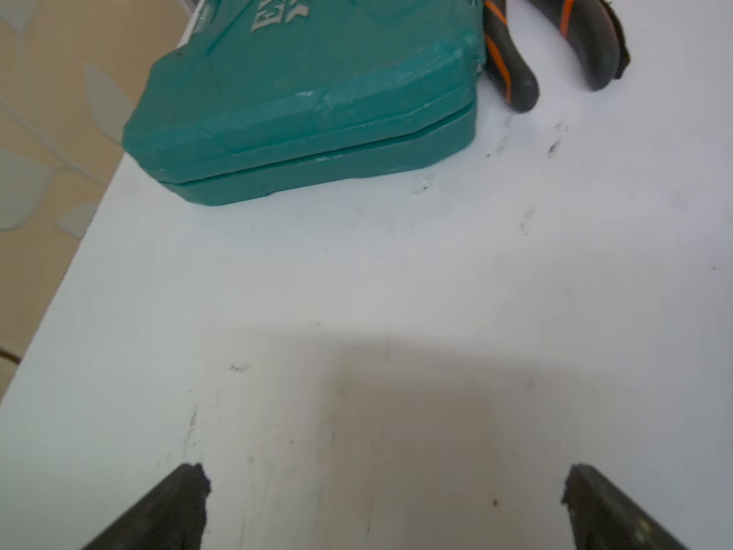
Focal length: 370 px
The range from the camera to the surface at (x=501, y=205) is 7 in.
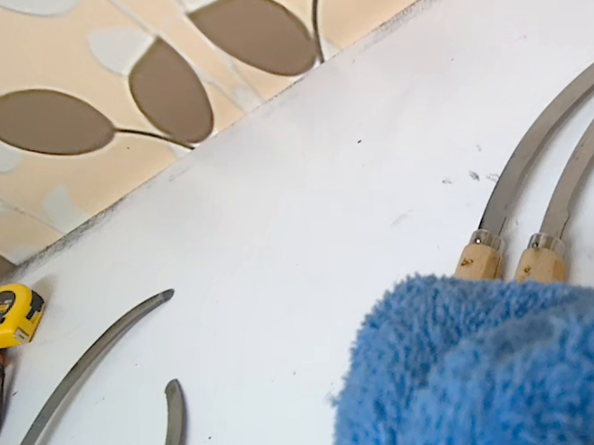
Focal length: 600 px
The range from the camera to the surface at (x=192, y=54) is 23 in.
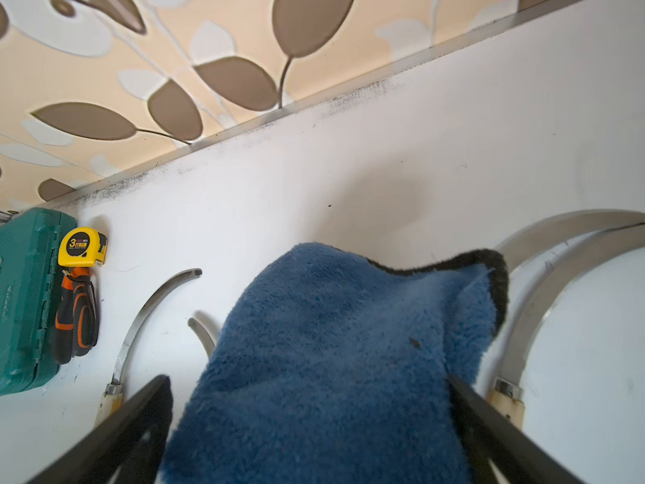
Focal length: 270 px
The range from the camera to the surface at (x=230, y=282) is 12 in.
